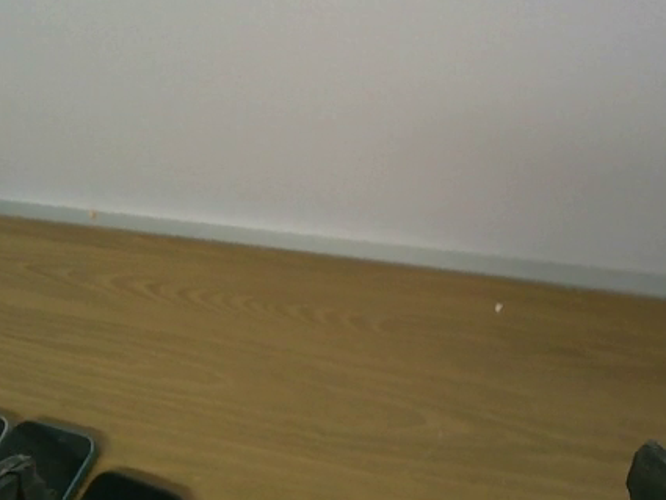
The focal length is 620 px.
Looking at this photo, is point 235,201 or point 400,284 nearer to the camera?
point 400,284

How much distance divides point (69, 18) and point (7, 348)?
0.265m

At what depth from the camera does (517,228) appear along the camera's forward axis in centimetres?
48.7

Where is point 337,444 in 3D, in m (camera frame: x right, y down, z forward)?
(0.003, 0.130, 0.405)

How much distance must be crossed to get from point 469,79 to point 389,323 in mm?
186

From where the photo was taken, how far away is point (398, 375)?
17.19 inches

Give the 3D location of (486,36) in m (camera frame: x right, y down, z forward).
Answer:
(0.095, -0.131, 0.383)

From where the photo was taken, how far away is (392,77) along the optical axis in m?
0.421

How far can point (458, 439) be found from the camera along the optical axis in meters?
0.398

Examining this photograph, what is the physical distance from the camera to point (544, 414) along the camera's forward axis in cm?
40.2

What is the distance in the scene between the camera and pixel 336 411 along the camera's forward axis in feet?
1.386

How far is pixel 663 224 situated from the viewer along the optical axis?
1.470 ft

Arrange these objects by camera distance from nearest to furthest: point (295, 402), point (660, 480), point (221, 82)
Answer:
1. point (660, 480)
2. point (295, 402)
3. point (221, 82)

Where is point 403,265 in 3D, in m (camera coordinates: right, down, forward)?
(0.058, 0.013, 0.508)

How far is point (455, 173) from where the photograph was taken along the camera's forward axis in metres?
0.466

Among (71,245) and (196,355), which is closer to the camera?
(196,355)

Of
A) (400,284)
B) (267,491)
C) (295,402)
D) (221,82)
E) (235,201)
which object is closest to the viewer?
(267,491)

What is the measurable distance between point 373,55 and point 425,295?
185 mm

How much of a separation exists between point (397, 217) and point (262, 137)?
12.8cm

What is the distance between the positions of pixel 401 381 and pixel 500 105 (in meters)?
0.201

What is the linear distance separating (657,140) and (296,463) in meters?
0.318

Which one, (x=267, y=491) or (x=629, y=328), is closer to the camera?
(x=267, y=491)

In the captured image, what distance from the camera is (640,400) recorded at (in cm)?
40.0
